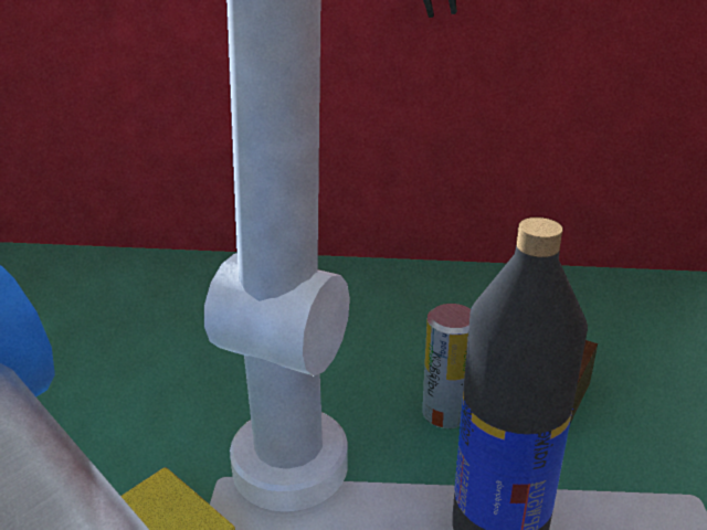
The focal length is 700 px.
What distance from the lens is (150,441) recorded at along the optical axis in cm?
75.3

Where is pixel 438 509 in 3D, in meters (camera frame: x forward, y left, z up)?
(0.669, -0.081, -0.234)

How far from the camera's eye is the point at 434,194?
1.035 metres

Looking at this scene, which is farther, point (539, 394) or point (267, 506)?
point (267, 506)

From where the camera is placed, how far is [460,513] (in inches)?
24.52

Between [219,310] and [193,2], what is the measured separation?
0.526 m

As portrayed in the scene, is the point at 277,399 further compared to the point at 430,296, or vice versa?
the point at 430,296

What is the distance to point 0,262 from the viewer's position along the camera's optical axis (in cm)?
109.7

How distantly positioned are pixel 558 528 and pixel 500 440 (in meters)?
0.166

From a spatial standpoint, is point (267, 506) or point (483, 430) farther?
point (267, 506)

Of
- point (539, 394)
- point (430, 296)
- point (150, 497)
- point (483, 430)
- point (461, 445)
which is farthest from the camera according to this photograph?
point (430, 296)

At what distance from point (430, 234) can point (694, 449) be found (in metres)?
0.477

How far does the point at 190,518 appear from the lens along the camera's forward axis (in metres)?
0.630

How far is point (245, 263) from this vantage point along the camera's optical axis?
1.885ft

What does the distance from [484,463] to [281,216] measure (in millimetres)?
257

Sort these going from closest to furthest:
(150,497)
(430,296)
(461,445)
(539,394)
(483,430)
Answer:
(539,394) < (483,430) < (461,445) < (150,497) < (430,296)

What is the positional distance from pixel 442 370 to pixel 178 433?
29.5cm

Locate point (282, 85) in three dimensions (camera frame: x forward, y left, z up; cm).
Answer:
(50.6, 5.2, 13.0)

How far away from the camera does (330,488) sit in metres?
0.675

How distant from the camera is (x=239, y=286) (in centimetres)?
59.1

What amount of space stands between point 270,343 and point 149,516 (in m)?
0.205

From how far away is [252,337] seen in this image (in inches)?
23.03

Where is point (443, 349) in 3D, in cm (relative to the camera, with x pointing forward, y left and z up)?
(70.9, -9.1, -8.6)
